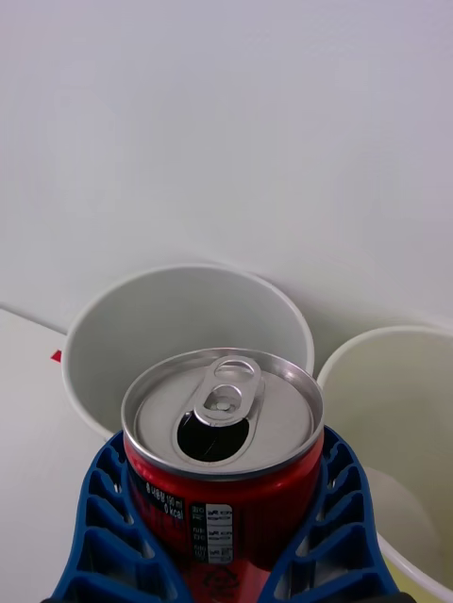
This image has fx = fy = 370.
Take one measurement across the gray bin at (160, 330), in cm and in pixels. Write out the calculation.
Actual size ≈ 21.1 cm
Opposite edges: (63, 373), (293, 302)
Size in the image = √((293 - 63)² + (373 - 302)²) = 241 px
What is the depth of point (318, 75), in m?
0.259
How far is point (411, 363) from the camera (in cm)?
33.7
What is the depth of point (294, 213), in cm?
32.5
